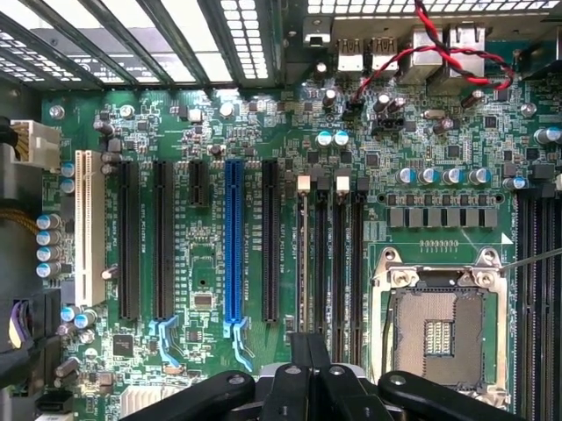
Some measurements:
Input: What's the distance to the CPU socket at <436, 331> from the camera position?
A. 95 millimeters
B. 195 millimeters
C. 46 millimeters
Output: B.
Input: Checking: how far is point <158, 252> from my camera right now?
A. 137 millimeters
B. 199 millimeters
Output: B.
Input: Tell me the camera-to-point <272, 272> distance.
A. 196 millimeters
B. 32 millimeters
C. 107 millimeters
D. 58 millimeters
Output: A.
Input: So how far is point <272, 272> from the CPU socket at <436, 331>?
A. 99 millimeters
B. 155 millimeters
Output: A.
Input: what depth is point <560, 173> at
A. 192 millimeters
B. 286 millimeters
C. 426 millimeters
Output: A.
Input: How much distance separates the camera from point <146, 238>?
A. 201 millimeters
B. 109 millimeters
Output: A.
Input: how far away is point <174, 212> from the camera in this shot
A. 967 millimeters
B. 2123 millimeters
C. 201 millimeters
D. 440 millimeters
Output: C.
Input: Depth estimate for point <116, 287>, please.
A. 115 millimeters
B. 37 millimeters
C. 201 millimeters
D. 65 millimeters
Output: C.
